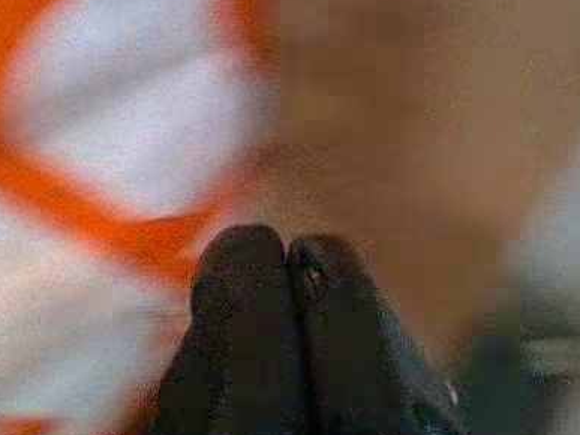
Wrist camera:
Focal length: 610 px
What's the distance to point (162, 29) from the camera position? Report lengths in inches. 7.6
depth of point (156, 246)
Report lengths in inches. 9.9
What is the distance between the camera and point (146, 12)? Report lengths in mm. 184
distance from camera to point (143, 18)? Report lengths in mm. 184
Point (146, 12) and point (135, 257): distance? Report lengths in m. 0.101
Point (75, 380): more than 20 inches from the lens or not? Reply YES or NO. NO
